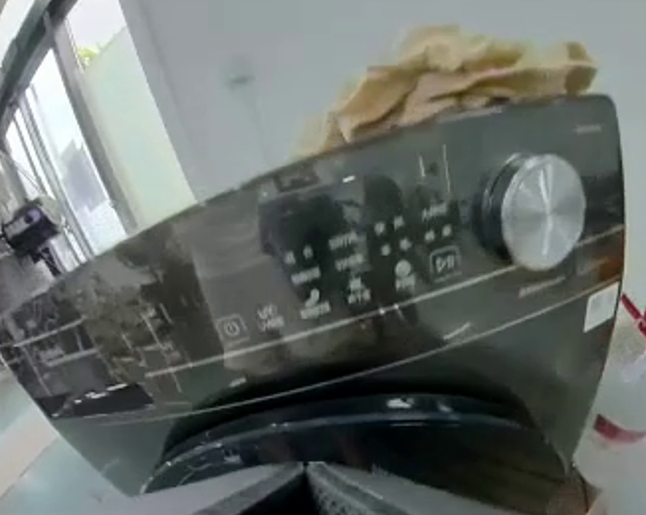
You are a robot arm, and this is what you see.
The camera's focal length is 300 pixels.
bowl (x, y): no bowl visible
